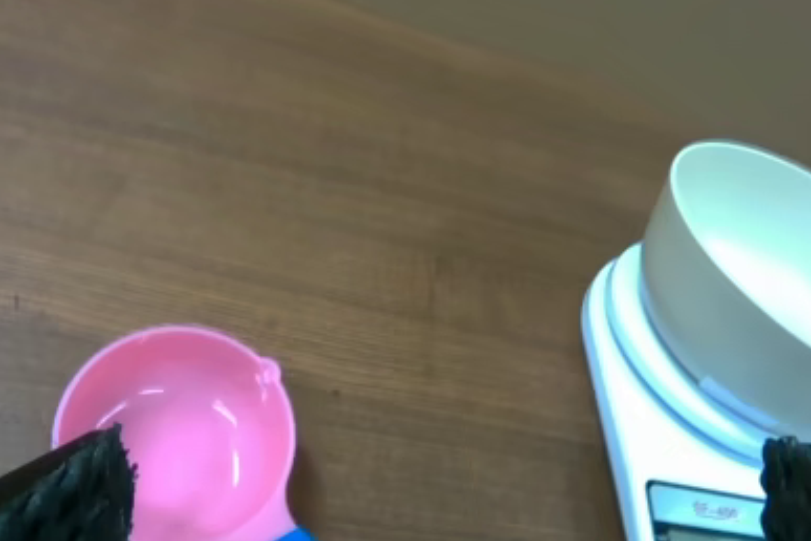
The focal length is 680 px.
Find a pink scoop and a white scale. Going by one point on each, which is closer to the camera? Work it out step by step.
Pink scoop: pixel (174, 380), depth: about 24.1 cm
White scale: pixel (682, 441), depth: about 30.9 cm
Comparison: 24.1 < 30.9
Closer: pink scoop
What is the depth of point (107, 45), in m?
0.411
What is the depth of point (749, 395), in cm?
28.8
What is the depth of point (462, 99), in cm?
51.7
